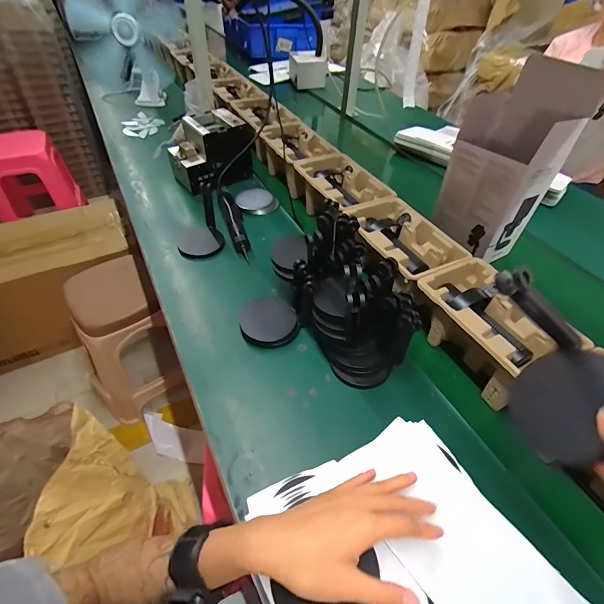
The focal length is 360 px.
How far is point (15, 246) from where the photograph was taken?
132.0 cm

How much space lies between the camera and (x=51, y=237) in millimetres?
1381

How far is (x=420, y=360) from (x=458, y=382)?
72 millimetres

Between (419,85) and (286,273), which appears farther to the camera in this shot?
(419,85)

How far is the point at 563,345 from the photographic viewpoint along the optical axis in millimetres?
330

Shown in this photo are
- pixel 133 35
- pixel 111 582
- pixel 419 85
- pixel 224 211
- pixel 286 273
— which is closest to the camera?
pixel 111 582

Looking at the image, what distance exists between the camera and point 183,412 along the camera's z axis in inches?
51.38

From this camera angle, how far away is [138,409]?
1251mm

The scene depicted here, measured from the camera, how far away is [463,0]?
1.789 meters

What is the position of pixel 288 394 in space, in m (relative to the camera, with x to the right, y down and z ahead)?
(-0.021, 0.144, 0.562)

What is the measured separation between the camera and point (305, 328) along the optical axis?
644mm

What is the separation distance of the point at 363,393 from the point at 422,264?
10.57 inches

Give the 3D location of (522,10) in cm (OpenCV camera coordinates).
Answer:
(111.6, -147.9, 184.1)

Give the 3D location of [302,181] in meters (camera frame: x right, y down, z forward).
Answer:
(0.001, -0.292, 0.884)

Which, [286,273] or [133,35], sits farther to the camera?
[133,35]

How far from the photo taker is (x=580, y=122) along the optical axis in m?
0.621

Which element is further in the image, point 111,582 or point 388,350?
point 388,350

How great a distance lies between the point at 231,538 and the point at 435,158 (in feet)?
3.643

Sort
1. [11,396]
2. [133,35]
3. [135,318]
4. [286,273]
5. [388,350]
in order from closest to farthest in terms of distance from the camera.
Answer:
[388,350]
[286,273]
[135,318]
[133,35]
[11,396]

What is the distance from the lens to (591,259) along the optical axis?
174.9 centimetres

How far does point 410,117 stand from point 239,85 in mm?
625

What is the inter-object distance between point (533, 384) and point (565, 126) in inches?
19.40

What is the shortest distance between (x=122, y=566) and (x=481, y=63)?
230.0cm
